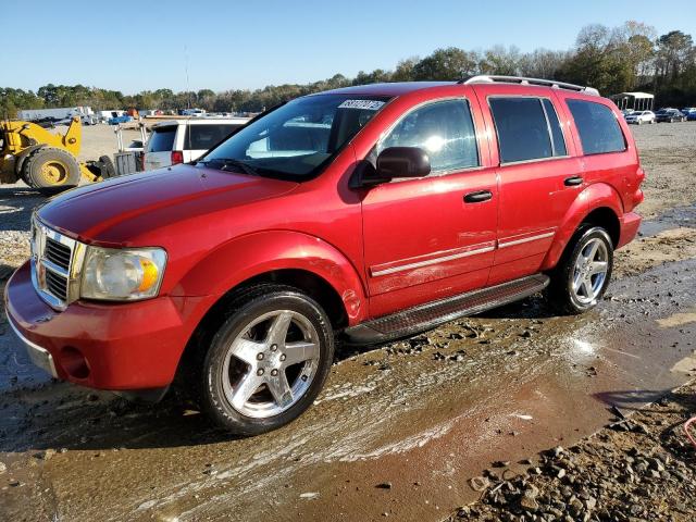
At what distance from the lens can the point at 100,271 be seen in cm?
267

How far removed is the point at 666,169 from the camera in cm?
1661

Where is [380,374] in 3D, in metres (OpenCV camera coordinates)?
(0.23, 0.80, 3.88)

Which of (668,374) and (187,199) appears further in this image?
(668,374)

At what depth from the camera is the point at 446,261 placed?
12.5ft

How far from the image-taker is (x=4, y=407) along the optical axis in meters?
3.40

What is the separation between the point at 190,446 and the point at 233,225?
124 centimetres

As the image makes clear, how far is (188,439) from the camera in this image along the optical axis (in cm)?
308

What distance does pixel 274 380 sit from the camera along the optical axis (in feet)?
10.3

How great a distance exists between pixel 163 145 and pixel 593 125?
7277mm

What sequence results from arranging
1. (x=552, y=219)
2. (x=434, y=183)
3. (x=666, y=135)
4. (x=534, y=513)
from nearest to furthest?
(x=534, y=513), (x=434, y=183), (x=552, y=219), (x=666, y=135)

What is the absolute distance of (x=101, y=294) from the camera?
2.66 meters

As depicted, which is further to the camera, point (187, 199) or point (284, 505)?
point (187, 199)

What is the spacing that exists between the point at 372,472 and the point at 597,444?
1.28 metres

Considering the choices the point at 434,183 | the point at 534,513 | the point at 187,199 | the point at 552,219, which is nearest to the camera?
the point at 534,513

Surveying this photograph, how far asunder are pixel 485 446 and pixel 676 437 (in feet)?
3.62

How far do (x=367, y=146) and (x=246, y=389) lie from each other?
163 centimetres

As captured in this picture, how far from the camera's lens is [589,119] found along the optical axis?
195 inches

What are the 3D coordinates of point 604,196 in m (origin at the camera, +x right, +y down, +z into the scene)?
(2.27, -0.57, 4.85)

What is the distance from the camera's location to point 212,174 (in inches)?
139

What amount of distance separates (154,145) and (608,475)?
9.10 m

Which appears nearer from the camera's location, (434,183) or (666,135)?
(434,183)

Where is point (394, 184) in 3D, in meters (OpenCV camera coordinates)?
(0.29, -0.48, 3.47)
